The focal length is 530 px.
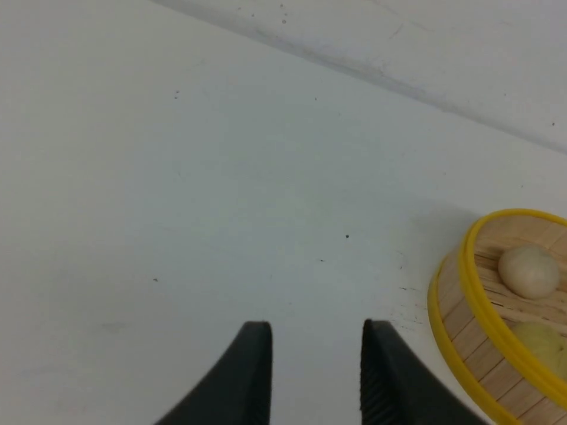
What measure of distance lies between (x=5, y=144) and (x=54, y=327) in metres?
0.175

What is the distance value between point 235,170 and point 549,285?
0.299 m

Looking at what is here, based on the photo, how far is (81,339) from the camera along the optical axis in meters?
0.340

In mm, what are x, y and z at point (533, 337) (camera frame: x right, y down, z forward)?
(191, 96, 403)

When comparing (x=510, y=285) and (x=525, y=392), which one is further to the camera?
(x=510, y=285)

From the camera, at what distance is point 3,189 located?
15.87 inches

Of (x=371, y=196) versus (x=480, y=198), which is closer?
(x=371, y=196)

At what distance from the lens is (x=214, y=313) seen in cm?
38.4

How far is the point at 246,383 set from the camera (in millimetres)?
87

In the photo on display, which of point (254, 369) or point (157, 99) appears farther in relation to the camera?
point (157, 99)

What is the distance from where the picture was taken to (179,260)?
1.339 feet

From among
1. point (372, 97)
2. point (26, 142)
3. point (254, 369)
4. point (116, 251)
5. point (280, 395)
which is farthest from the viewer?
point (372, 97)

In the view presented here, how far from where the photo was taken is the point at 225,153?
20.26 inches

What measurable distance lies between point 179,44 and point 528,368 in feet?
1.621

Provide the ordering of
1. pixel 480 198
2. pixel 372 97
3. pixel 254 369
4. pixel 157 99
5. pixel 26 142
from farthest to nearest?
pixel 372 97 > pixel 480 198 > pixel 157 99 > pixel 26 142 > pixel 254 369

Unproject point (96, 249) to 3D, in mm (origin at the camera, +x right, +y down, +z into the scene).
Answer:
(-135, 27, 392)

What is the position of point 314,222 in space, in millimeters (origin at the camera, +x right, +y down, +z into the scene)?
(28, 9, 487)

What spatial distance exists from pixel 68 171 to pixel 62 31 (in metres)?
0.214

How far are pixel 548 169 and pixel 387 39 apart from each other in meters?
0.278

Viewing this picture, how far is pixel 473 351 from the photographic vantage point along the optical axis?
405 mm

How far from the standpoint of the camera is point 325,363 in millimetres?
384

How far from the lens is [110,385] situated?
326 millimetres

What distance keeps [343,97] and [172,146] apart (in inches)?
10.11
